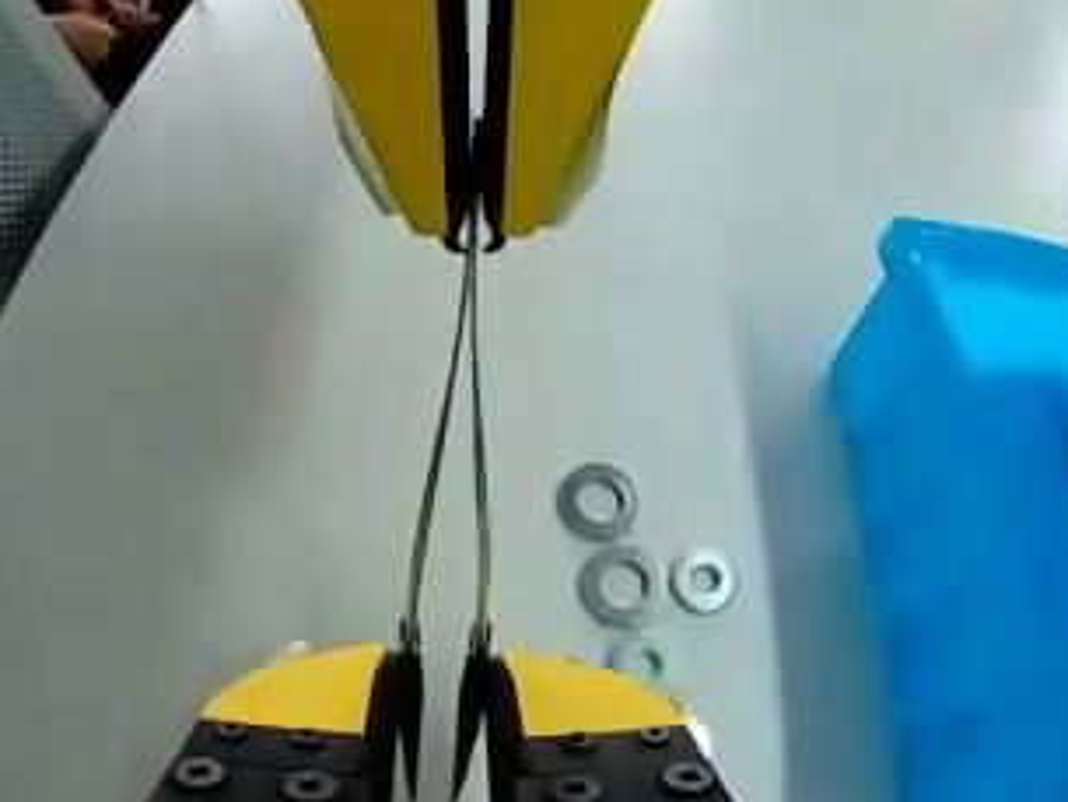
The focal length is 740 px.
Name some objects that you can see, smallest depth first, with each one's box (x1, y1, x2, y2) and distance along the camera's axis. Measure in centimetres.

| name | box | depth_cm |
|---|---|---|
| metal washer | [606, 634, 672, 690] | 14.3 |
| metal washer | [669, 546, 739, 616] | 15.5 |

